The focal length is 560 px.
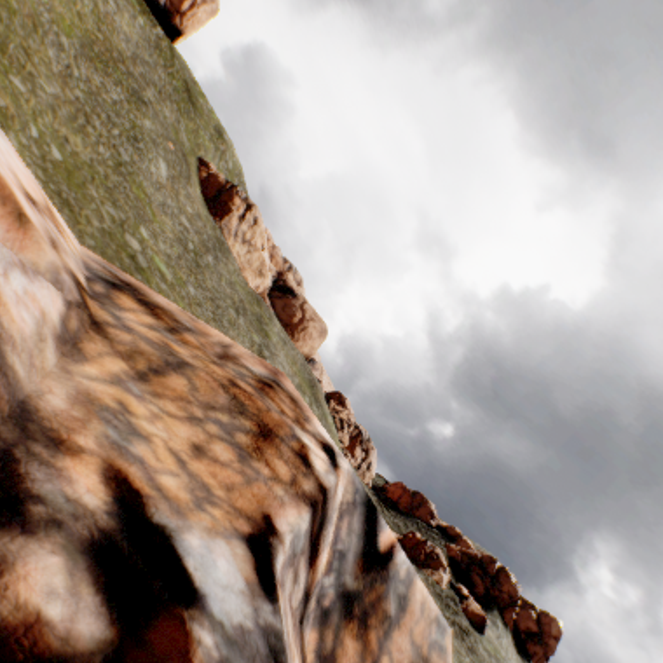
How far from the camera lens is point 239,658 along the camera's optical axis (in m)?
2.93

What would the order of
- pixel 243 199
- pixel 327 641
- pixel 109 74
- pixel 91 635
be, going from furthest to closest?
pixel 243 199
pixel 109 74
pixel 327 641
pixel 91 635

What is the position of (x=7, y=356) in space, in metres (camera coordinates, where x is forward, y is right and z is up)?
(3.13, -1.76, -0.15)

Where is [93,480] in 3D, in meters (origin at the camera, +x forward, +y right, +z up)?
(3.07, -1.31, -0.83)

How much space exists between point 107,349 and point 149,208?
126 ft

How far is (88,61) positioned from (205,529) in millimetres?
47334

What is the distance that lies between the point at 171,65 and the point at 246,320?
4185 centimetres

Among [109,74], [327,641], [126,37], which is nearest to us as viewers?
[327,641]

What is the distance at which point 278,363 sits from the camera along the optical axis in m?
48.0

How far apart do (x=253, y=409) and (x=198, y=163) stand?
220 feet

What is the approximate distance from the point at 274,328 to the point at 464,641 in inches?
1361

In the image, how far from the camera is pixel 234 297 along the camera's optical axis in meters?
48.9

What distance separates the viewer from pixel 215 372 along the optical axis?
529 centimetres

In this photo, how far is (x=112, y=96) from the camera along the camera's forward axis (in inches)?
1793

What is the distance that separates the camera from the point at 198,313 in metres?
36.7

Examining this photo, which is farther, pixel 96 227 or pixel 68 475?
pixel 96 227

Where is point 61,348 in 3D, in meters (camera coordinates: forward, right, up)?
(3.83, -1.80, -0.13)

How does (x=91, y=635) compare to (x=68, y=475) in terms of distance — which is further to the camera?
(x=68, y=475)

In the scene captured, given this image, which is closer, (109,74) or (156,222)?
(156,222)

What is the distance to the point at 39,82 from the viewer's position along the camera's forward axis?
33.1 metres

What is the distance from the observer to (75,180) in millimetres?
30909

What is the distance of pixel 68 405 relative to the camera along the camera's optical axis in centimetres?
344

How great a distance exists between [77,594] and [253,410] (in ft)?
9.02
